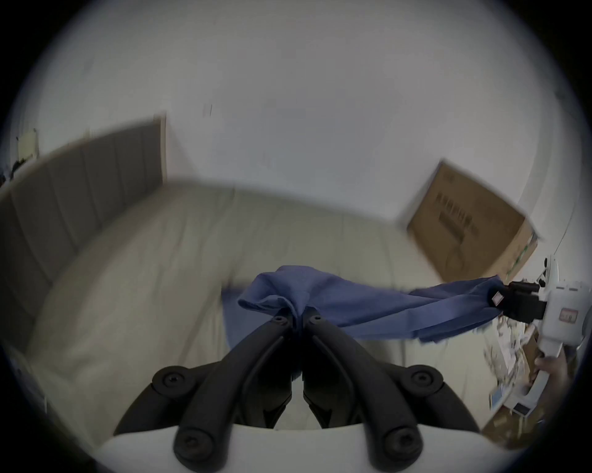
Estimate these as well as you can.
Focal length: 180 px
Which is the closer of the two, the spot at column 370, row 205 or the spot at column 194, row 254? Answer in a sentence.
That's the spot at column 194, row 254.
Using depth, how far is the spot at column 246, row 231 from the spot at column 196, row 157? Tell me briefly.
0.583 m or so.
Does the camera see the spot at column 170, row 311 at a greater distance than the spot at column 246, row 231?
no
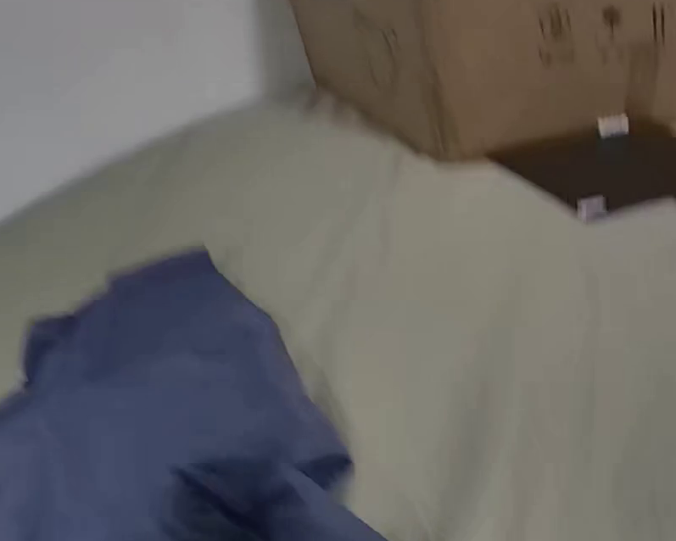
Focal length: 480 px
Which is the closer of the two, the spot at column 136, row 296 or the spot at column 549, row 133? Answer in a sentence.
That's the spot at column 136, row 296.
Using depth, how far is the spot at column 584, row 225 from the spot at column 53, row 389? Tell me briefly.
0.439 m or so.
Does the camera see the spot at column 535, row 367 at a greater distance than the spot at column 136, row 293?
no
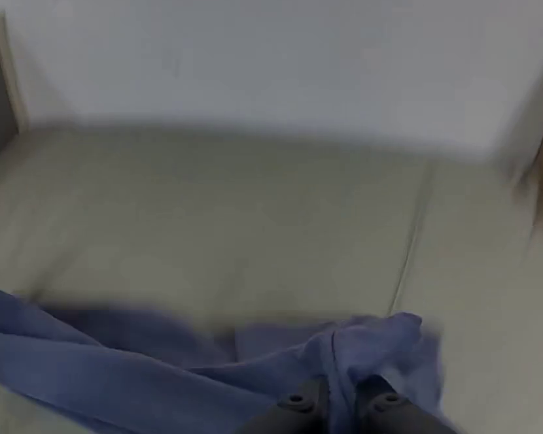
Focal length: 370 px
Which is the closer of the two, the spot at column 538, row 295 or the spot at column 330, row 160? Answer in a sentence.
That's the spot at column 538, row 295.
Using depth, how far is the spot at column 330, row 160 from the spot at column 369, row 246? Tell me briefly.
0.255 m or so.
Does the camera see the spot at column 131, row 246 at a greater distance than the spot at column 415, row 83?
no
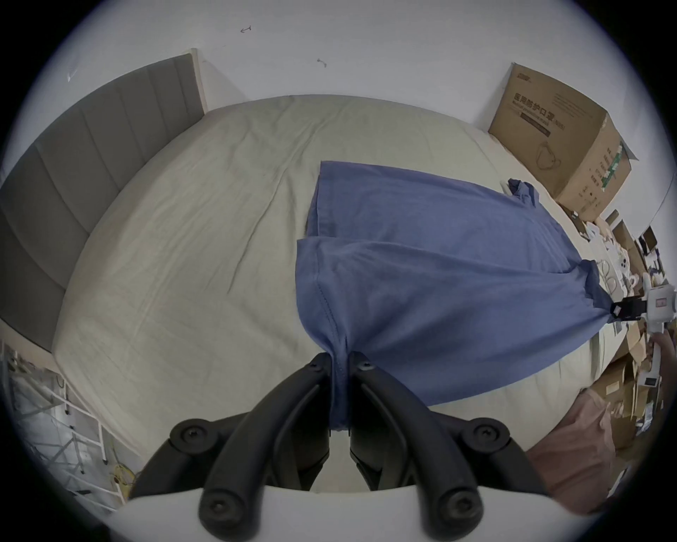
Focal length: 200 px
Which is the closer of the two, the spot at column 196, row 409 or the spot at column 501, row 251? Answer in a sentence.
That's the spot at column 196, row 409.
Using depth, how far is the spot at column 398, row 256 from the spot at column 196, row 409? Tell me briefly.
0.255 m or so.
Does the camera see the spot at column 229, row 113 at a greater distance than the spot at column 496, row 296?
yes
